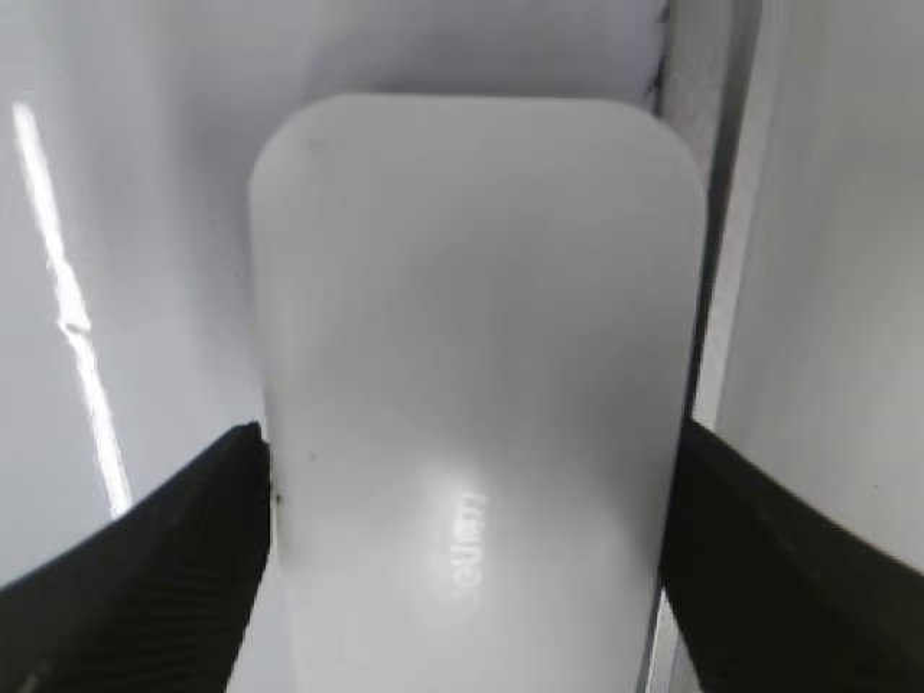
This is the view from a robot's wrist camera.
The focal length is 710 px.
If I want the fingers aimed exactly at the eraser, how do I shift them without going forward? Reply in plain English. In its own frame, the gripper should go toward the eraser by 2 mm to the right and 12 mm up.
